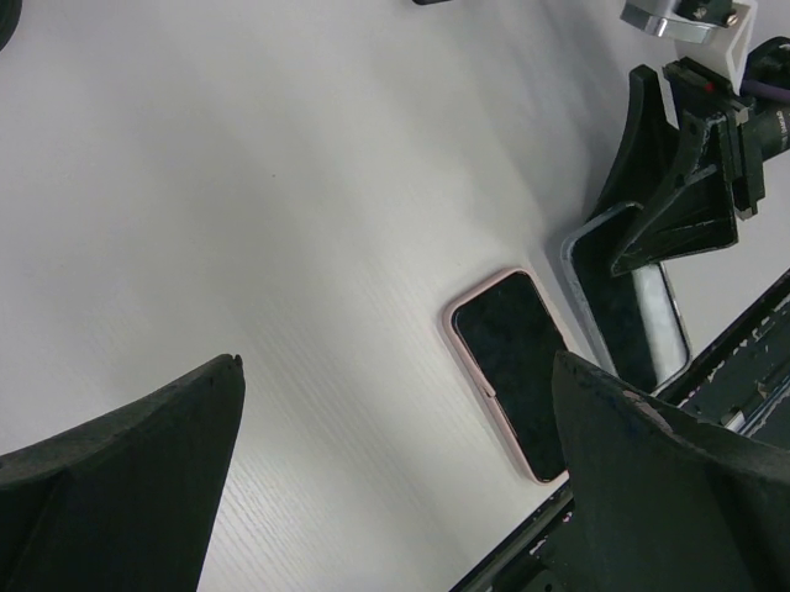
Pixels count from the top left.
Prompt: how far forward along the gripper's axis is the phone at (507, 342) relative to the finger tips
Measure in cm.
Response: Approx. 13.2 cm.

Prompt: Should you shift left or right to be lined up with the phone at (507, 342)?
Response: Right.

